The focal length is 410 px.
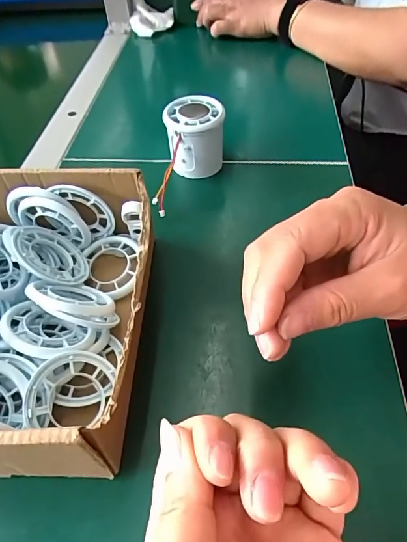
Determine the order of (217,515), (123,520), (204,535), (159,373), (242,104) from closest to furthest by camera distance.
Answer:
(204,535)
(217,515)
(123,520)
(159,373)
(242,104)

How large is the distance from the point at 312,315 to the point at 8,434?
0.144 m

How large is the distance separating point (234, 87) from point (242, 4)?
11.8 centimetres

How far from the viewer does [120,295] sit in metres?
0.306

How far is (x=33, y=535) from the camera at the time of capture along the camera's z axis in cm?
21.5

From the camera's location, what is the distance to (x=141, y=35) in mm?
661

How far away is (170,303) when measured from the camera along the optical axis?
1.038ft

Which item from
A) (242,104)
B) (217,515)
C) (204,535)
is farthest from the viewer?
(242,104)

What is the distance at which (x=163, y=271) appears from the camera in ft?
1.112

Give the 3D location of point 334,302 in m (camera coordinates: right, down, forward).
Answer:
(0.060, 0.015, 0.190)

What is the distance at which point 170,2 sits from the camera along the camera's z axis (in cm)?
65.8

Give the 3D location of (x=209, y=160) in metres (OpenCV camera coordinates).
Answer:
(0.006, -0.106, 0.395)

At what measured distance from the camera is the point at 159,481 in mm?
158

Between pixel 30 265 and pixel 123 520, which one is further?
pixel 30 265

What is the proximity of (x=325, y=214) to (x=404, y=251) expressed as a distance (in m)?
0.043

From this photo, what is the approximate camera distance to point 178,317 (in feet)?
1.007

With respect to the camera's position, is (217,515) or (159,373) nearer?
(217,515)

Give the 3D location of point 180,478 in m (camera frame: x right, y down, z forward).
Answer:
(-0.008, 0.075, 0.148)

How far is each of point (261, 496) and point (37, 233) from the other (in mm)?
244

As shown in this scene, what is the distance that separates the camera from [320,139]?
0.755 m

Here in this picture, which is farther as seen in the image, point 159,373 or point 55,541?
point 159,373

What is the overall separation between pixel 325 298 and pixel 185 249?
192 millimetres

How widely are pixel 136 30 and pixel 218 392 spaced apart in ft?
2.052
